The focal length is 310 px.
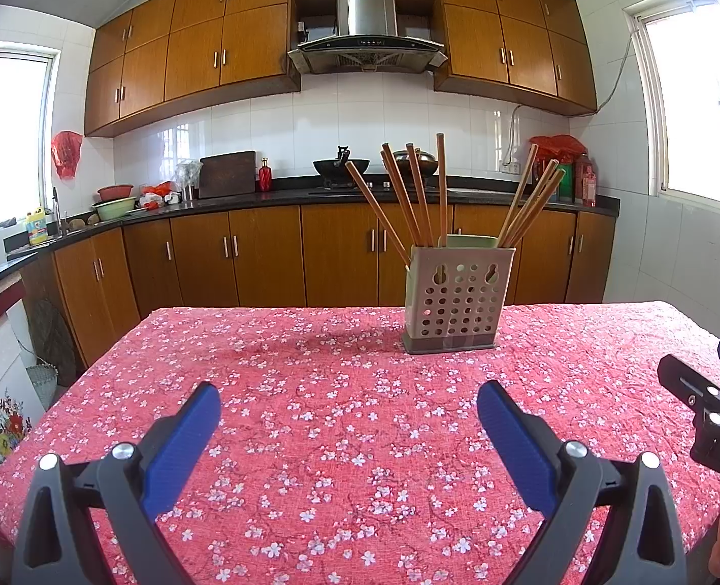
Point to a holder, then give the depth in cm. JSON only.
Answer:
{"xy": [459, 298], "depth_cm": 38.2}

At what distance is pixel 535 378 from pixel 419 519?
244mm

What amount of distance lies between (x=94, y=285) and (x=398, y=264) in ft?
5.584

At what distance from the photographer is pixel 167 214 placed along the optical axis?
4.896 ft

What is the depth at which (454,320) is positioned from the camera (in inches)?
15.68

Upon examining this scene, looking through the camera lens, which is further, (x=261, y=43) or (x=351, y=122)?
(x=351, y=122)

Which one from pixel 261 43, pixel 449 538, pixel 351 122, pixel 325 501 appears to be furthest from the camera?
pixel 351 122

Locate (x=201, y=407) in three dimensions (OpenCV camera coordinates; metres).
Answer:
(-0.054, 0.039, 0.091)

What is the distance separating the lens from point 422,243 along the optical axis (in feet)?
1.176

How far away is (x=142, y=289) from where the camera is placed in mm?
1647

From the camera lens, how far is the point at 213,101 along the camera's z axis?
168.6 centimetres

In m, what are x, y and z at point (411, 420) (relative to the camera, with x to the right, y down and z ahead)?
(0.051, 0.127, 0.288)

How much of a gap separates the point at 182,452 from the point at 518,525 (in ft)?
0.766

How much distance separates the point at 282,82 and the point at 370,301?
1.434 meters

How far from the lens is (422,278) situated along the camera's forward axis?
0.367 m

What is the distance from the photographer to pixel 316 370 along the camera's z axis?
0.371 m

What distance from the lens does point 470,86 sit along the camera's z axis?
1.588 metres
